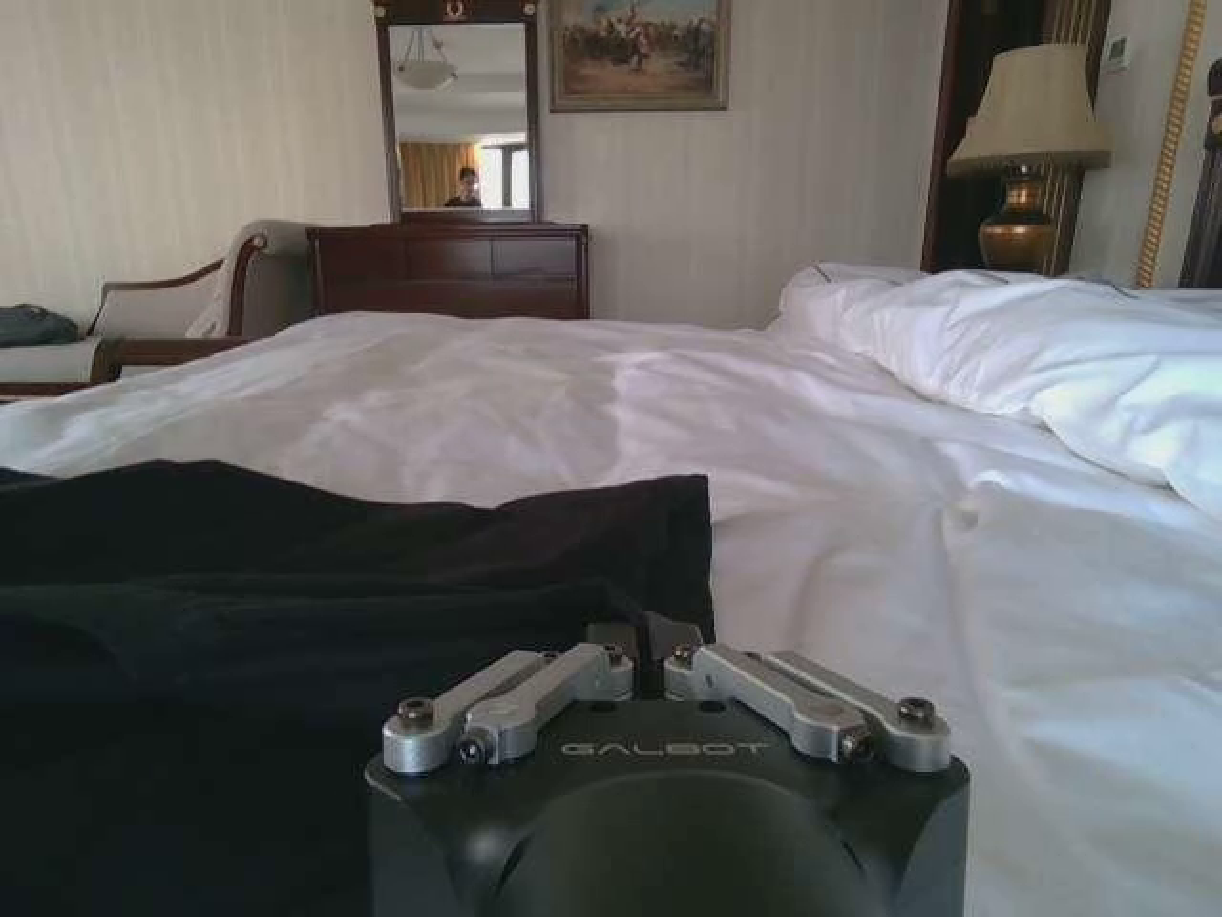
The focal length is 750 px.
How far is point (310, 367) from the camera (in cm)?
93.9
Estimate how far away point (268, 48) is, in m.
3.311
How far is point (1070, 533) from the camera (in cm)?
39.3
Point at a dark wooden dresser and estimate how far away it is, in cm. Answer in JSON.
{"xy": [430, 266], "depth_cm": 311.6}
